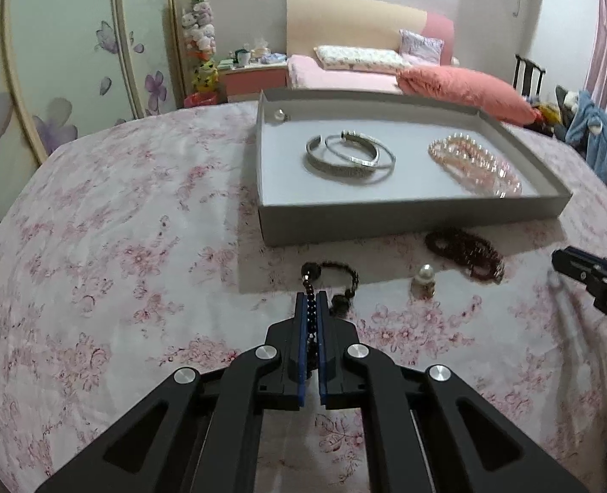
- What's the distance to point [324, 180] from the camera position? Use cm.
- Roughly 20.9 cm from the viewpoint.
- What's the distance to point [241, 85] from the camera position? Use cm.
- Roughly 158.7 cm from the viewpoint.
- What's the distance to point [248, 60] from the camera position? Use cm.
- Roughly 151.7 cm from the viewpoint.
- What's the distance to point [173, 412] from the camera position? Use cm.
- Roughly 5.3 cm from the viewpoint.
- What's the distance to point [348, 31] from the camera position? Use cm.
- Roughly 152.3 cm from the viewpoint.
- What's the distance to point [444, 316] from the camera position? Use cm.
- Roughly 13.6 cm from the viewpoint.
